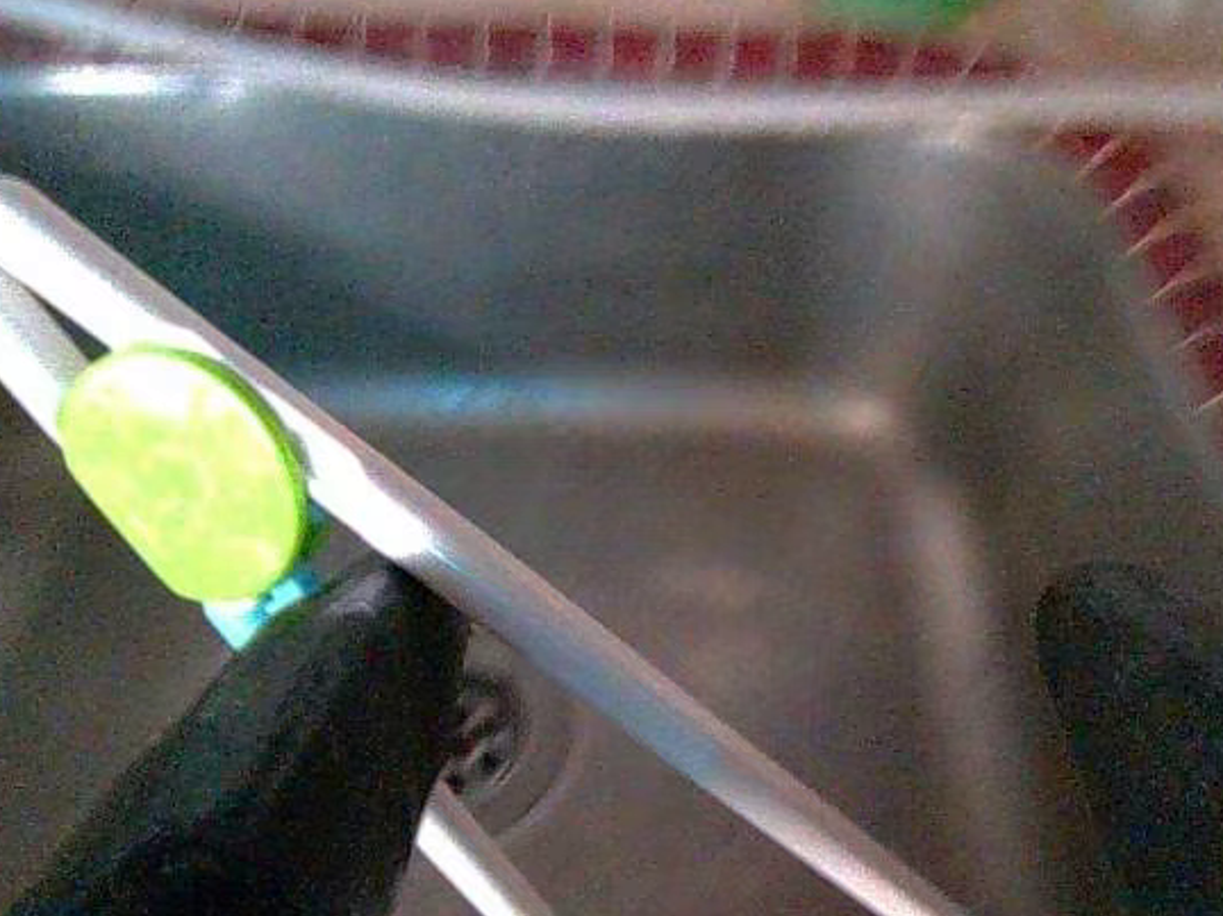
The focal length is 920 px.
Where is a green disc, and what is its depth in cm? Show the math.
Location: (187, 471)
Opposite edges: (98, 357), (304, 597)
Apparent size = √((304 − 98)² + (597 − 357)²) = 316 px
Actual size ≈ 2.7 cm
Distance from the camera = focal length × actual size / apparent size = 920 × 2.7 / 316 = 7.9 cm
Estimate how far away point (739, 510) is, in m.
0.364
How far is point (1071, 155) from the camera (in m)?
0.261
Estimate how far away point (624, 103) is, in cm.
27.0
